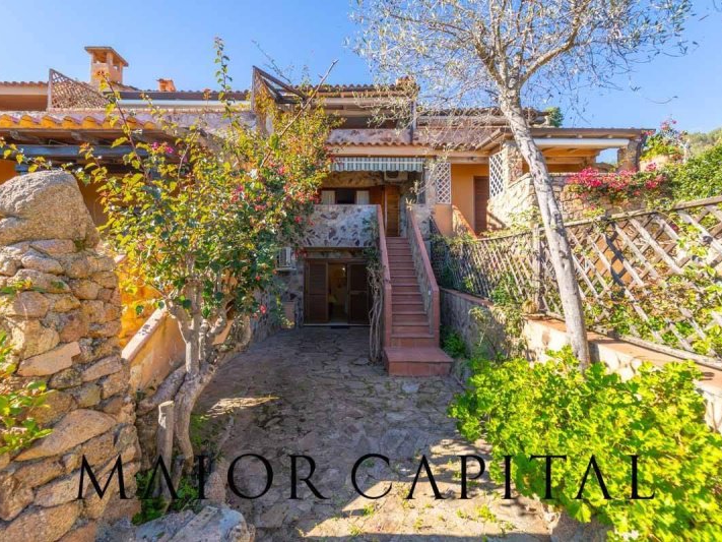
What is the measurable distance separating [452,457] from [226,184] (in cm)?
465

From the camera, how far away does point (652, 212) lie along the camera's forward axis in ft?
11.6

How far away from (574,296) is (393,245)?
829 cm

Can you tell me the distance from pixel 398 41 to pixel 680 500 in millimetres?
6168

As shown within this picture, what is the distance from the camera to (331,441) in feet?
15.7

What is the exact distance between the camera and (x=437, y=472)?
4103 millimetres

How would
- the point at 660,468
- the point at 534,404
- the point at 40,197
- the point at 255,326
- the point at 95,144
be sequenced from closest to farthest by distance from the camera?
the point at 660,468
the point at 40,197
the point at 534,404
the point at 95,144
the point at 255,326

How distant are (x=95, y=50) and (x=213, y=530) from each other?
2152 centimetres

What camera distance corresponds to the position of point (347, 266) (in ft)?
45.2

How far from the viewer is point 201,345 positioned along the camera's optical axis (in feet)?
13.5

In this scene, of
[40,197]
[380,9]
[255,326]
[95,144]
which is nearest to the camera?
[40,197]

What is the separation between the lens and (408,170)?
1256 centimetres

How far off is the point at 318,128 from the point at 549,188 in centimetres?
826

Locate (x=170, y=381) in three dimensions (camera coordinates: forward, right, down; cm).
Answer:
(407, -236, 137)

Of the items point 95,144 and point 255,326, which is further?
point 255,326

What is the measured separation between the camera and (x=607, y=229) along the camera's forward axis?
14.1 feet

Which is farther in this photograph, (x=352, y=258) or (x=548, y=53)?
(x=352, y=258)

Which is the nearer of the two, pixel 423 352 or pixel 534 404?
pixel 534 404

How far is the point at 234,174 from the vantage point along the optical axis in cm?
434

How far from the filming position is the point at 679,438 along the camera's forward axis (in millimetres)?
2381

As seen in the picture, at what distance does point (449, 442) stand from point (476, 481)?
2.59 feet

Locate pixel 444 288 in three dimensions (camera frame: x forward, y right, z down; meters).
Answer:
(10.09, 2.58, 0.53)

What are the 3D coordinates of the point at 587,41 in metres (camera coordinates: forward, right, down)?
(4.49, 3.13, -3.17)
